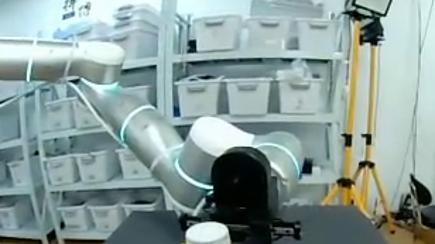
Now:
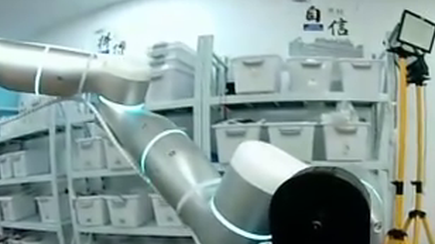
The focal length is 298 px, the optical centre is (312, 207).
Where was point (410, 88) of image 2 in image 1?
[364, 47]
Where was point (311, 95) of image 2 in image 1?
[269, 52]
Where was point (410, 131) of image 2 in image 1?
[361, 88]
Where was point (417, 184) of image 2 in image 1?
[367, 136]
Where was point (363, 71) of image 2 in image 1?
[320, 30]
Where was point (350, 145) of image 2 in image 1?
[304, 100]
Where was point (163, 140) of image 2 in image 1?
[138, 115]
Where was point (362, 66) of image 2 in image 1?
[319, 26]
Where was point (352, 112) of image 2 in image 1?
[305, 69]
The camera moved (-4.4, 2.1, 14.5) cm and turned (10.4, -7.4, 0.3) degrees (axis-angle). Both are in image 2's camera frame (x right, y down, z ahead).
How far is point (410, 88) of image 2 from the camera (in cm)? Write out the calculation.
Match in image 1: (364, 47)
Lens distortion: too large to triangulate
Depth by eye ~ 203.6 cm
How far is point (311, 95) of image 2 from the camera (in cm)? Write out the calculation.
Match in image 1: (269, 52)
Lens distortion: too large to triangulate
Depth by eye ~ 168.9 cm
